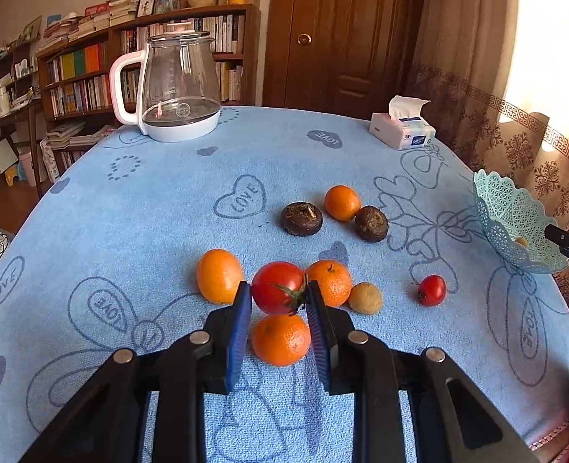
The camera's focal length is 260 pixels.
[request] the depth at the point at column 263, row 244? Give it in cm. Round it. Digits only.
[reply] 25
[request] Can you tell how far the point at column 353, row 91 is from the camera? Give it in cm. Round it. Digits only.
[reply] 126
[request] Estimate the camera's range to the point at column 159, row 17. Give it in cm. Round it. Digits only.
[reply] 83
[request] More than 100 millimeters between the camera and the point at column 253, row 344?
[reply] yep
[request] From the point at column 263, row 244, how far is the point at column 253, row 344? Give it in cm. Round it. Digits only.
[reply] 11
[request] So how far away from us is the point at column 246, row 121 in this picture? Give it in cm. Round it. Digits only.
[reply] 46
